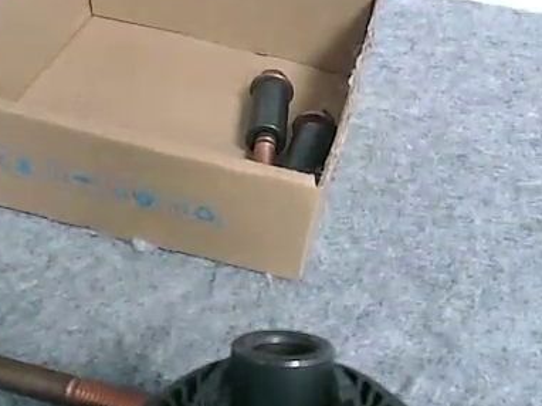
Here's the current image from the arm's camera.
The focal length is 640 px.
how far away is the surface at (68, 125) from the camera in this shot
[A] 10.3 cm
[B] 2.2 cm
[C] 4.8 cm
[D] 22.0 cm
D

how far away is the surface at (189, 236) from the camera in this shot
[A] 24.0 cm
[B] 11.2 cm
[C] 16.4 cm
A

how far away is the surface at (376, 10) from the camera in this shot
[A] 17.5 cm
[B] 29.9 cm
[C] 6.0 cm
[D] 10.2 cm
B

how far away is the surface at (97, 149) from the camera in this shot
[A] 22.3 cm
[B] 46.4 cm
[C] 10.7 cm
A

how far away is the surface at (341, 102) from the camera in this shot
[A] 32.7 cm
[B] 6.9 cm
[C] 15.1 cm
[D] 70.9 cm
A

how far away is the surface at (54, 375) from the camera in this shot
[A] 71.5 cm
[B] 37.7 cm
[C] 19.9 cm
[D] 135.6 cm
C

